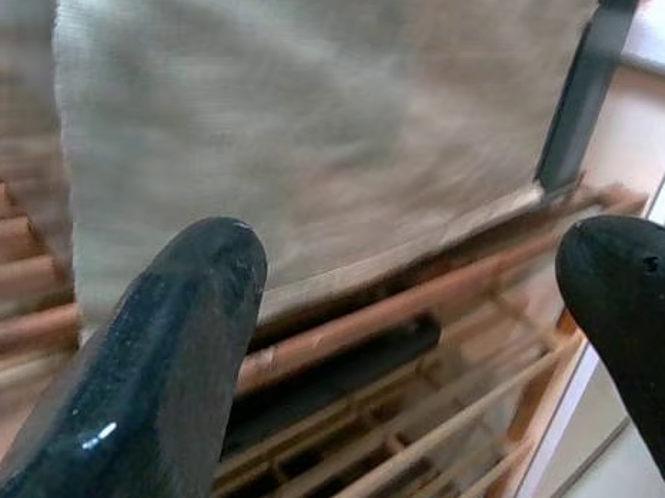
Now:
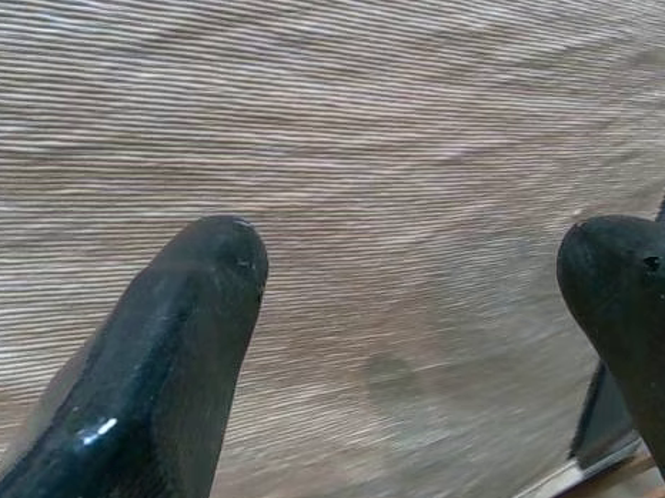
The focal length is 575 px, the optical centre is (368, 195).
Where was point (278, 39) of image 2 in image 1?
out of view
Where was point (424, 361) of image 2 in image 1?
[462, 52]
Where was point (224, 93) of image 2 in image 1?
out of view
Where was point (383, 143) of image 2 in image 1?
out of view
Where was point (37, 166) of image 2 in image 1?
out of view
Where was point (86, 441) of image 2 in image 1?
on the gripper
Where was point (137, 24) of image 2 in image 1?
out of view
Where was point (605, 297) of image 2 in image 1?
on the gripper
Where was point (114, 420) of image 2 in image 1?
on the gripper
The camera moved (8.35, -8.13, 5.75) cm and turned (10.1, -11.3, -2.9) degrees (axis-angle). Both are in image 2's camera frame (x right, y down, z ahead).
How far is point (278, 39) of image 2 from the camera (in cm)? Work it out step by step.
Same point in image 1: out of view, so can't triangulate
Depth ~ 15.3 cm
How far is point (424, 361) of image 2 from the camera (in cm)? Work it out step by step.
Same point in image 1: (462, 52)
Lens distortion: small
With the camera's turn undone = (462, 52) rotated by (-10.1, 11.3, 2.9) degrees = (585, 160)
Parallax in y = 160 - 361 = -201 px
Pixels from centre = 160 - 195 = -35 px
Depth = (focal length * move down - pixels from centre * move ahead) / parallax = (575 * (-8.13) - (-35) * 5.75) / (-201) = (-4674.75 - (-201.25)) / (-201) = -4473.5 / (-201) = 22.3 cm
